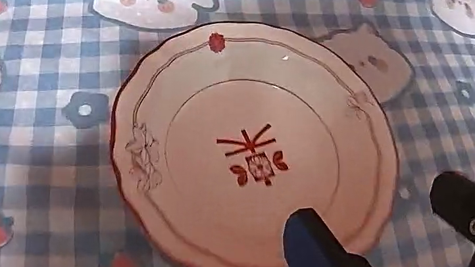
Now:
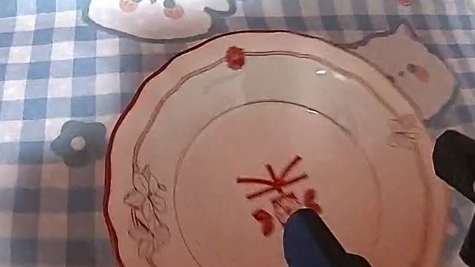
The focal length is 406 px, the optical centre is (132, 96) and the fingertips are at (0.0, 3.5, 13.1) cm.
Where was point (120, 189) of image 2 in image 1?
[123, 139]
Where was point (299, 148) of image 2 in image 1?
[268, 117]
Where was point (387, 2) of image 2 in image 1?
[352, 4]
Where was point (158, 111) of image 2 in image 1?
[152, 82]
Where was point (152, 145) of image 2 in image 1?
[148, 108]
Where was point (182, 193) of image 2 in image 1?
[172, 148]
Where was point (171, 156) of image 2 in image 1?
[163, 118]
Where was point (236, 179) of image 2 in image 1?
[216, 139]
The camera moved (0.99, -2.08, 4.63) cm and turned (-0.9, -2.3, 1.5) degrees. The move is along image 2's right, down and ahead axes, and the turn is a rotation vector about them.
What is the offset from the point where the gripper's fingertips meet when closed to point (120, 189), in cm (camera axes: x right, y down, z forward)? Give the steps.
Same point in image 1: (123, 139)
Lens distortion: small
Without the rotation = (123, 139) rotated by (0.9, 2.3, -1.5) degrees = (140, 133)
Shift in y = 133 - 189 = -56 px
Pixels from centre = 133 - 96 = 37 px
Depth = (focal length · move down - pixels from centre · move ahead) / shift = (406 · (-2.08) - 37 · 4.63) / (-56) = (-844.48 - 171.31) / (-56) = -1015.79 / (-56) = 18.1 cm
Right of the camera = (x - centre x) · depth / focal length = (120 - 132) · 18.1 / 406 = -0.5 cm
Down from the camera = (y - centre y) · depth / focal length = (189 - 96) · 18.1 / 406 = 4.1 cm
From the fingertips = (right, down, depth) - fingertips = (-0.5, 4.1, 18.1) - (0.0, 3.5, 13.1) = (-0.5, 0.6, 5.0) cm
Between the fingers? no
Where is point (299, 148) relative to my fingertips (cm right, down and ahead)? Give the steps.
Same point in image 1: (268, 117)
Lens distortion: too large to triangulate
Estimated depth ≈ 20.7 cm
Right of the camera ≈ 9.1 cm
Down from the camera ≈ 2.8 cm
From the fingertips = (right, down, depth) - fingertips = (9.1, 2.8, 20.7) - (0.0, 3.5, 13.1) = (9.1, -0.7, 7.6) cm
Between the fingers? no
